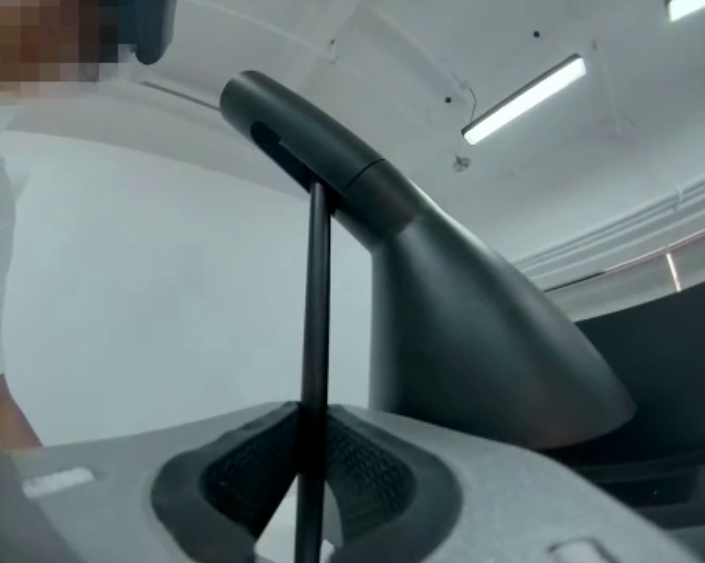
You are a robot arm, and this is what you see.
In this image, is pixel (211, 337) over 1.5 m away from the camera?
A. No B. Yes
A.
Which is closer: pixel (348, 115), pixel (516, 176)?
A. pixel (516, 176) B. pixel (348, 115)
B.
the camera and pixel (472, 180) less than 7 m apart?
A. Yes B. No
A.
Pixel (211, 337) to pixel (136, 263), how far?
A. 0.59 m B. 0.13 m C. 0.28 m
A.
